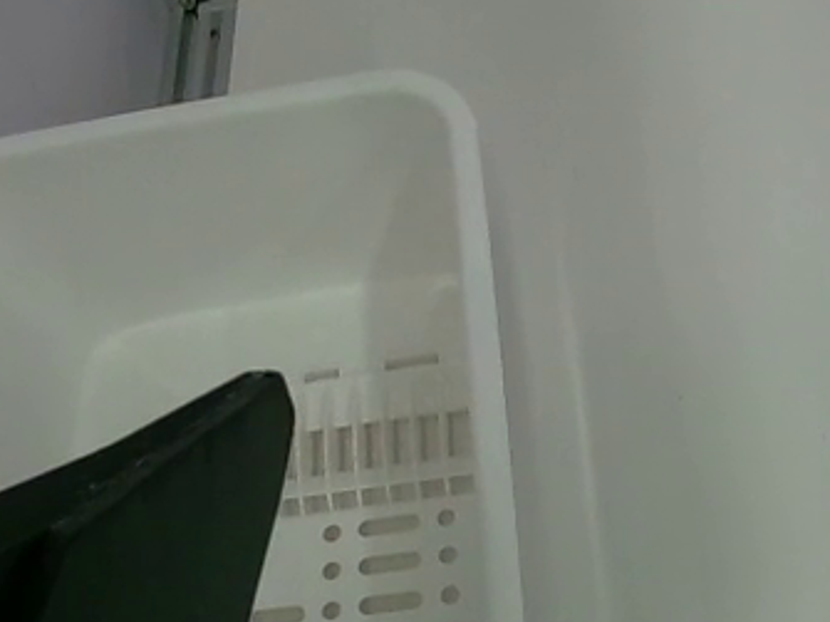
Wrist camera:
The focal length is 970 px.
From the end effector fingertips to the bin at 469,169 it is 9.7 in.
